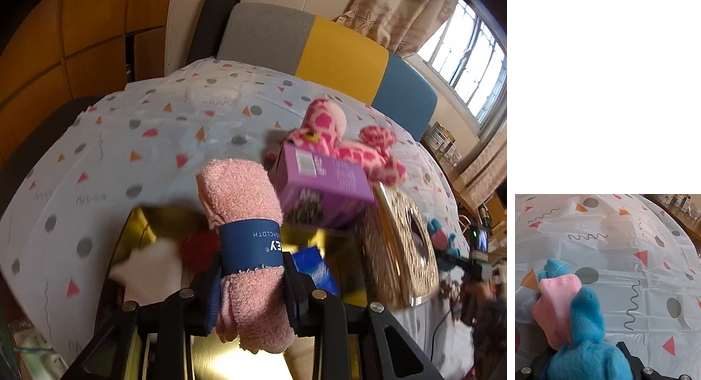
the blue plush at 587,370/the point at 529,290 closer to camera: blue plush at 587,370
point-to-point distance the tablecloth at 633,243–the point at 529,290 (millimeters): 165
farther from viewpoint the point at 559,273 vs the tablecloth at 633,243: tablecloth at 633,243
